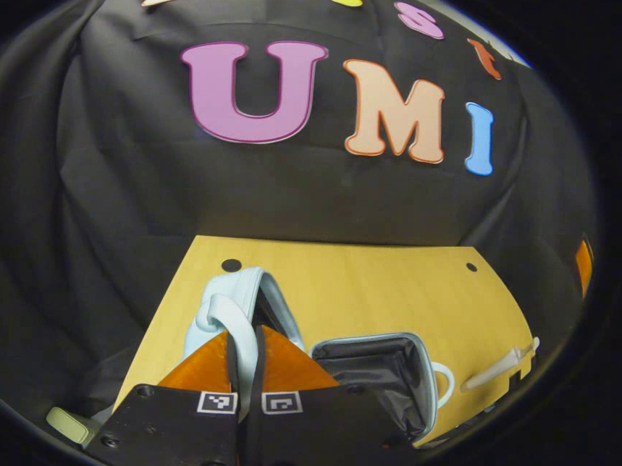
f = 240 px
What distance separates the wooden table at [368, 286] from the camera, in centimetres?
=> Depth: 58.9 cm.
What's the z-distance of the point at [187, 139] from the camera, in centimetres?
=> Around 45.0 cm.
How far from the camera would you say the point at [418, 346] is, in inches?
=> About 13.6 in from the camera.
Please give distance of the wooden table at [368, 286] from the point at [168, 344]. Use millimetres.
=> Just about 494 mm.
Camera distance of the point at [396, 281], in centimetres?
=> About 61.9 cm.
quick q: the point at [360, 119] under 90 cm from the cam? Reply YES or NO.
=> YES
